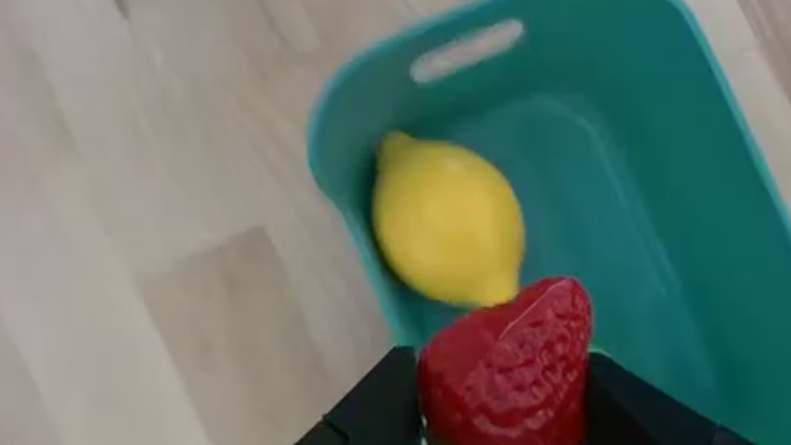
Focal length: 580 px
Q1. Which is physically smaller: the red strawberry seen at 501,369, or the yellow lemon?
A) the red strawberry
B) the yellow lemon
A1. A

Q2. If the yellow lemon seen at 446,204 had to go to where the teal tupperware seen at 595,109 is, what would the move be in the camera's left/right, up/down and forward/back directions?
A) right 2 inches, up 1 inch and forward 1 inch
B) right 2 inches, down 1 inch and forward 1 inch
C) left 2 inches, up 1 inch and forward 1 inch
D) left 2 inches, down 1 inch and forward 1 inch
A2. A

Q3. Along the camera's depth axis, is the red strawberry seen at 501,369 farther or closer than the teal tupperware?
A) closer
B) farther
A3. A

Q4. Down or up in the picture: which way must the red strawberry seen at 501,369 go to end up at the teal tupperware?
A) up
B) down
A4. A

